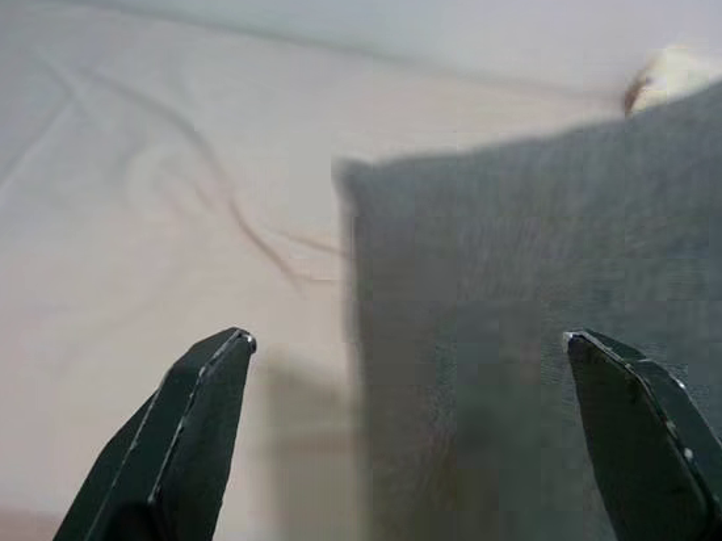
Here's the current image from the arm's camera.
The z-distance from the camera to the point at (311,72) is 34.9 inches.
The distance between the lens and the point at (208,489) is 3.2 inches.
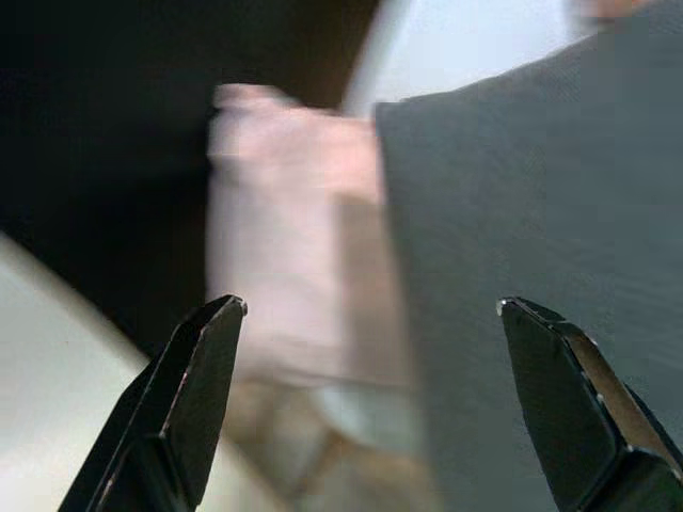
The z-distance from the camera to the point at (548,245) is 5.6 inches.
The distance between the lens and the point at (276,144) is 17.3 inches.
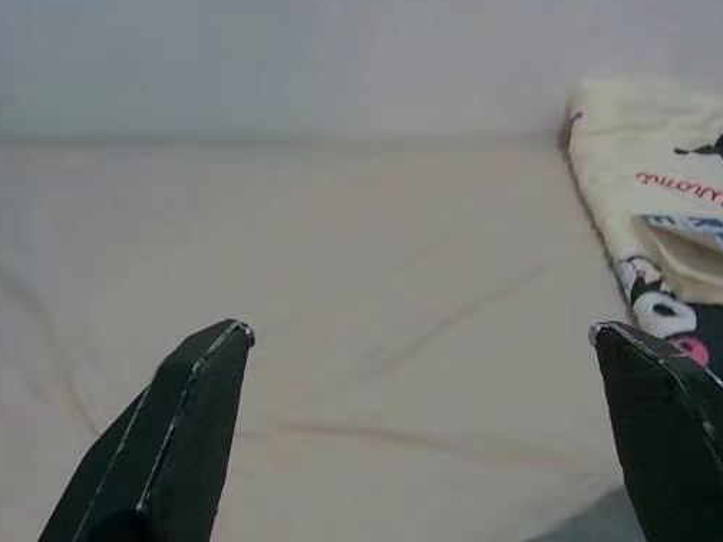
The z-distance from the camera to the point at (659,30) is 32.7 inches.
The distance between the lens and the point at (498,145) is 35.0 inches.
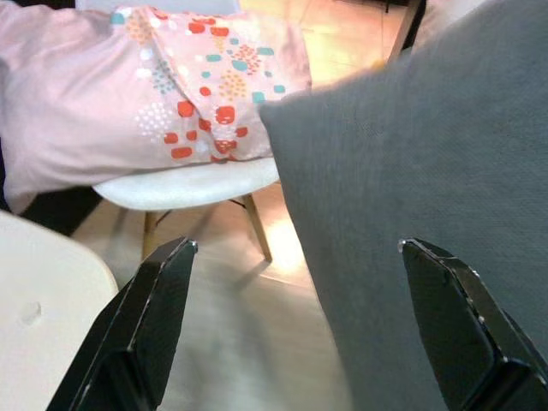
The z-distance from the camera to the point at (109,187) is 24.0 inches.
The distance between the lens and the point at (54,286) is 14.6 inches.
